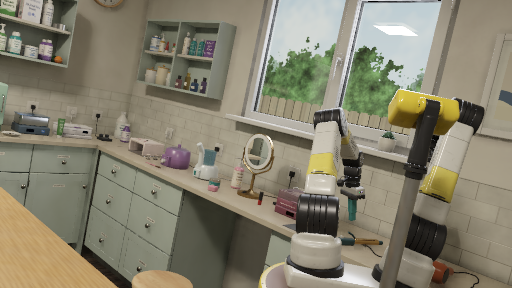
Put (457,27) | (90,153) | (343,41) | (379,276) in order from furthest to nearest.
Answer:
(90,153), (343,41), (457,27), (379,276)

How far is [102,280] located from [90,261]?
2391 millimetres

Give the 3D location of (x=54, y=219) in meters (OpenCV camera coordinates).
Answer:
(-1.430, 0.536, 3.075)

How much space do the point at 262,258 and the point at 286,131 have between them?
820 millimetres

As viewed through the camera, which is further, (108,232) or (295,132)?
(108,232)

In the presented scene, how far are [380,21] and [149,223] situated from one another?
2791mm

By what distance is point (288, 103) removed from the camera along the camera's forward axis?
15.413ft

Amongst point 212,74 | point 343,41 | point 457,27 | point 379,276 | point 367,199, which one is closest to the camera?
point 379,276

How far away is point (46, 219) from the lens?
3.033 metres

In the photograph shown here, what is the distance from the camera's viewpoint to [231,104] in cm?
298.7

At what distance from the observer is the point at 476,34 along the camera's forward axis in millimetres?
1953

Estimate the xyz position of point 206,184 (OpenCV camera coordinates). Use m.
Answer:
(-0.291, 0.238, 2.550)

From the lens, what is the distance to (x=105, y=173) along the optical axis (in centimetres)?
309.9

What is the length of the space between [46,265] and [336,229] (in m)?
0.750

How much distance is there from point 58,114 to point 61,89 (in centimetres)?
19.9

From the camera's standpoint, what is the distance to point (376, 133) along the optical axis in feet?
7.409

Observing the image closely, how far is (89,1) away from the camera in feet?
11.208

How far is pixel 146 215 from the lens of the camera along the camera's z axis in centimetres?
272.2

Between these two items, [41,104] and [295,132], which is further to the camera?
[41,104]

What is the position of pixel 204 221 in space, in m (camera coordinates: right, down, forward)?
(-0.318, 0.478, 2.673)

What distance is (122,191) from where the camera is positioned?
2.930 m

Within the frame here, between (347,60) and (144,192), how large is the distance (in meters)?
1.484
